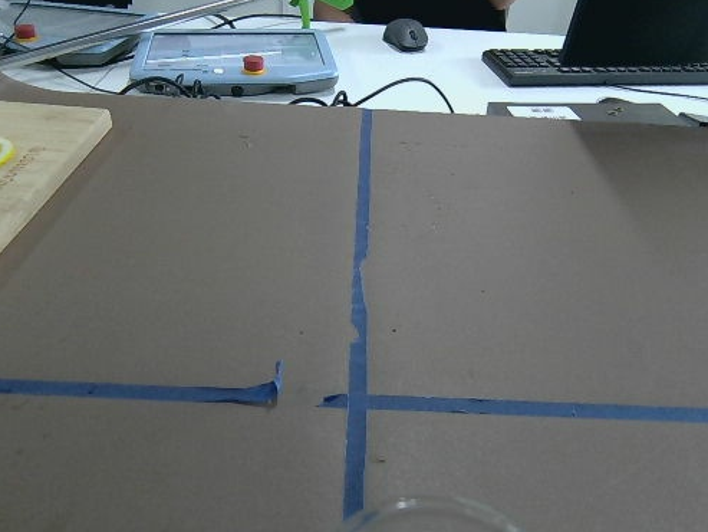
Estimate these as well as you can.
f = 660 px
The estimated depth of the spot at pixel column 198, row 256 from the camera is 449mm.
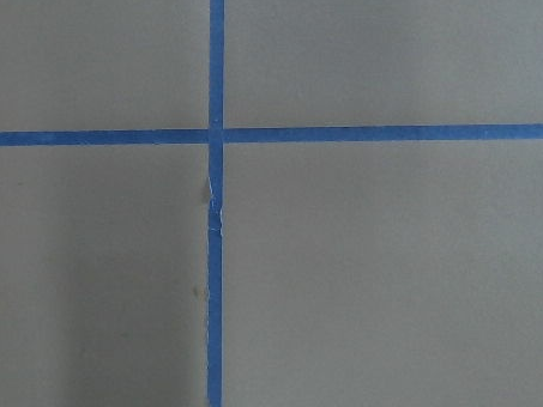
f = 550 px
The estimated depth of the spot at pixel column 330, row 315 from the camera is 378mm.
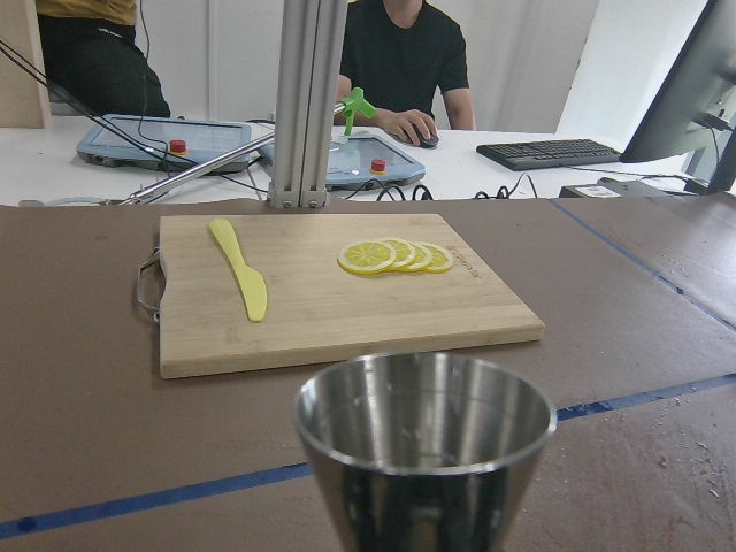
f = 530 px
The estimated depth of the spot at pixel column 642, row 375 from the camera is 447mm.
